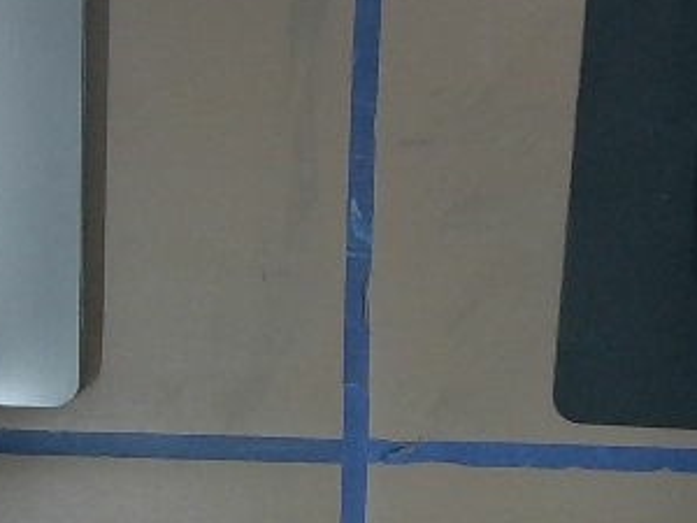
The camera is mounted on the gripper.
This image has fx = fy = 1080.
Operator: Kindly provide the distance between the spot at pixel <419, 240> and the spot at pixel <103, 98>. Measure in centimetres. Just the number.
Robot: 13.1
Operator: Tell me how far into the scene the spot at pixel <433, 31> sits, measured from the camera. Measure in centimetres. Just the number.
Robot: 41.6
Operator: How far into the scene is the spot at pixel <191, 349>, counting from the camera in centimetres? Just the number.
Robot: 41.8
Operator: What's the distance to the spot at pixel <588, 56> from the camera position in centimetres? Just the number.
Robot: 41.7
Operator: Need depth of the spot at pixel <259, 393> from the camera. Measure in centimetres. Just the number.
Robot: 41.9
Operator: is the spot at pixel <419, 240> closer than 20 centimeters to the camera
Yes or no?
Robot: No
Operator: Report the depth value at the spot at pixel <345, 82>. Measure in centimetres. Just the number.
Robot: 41.6
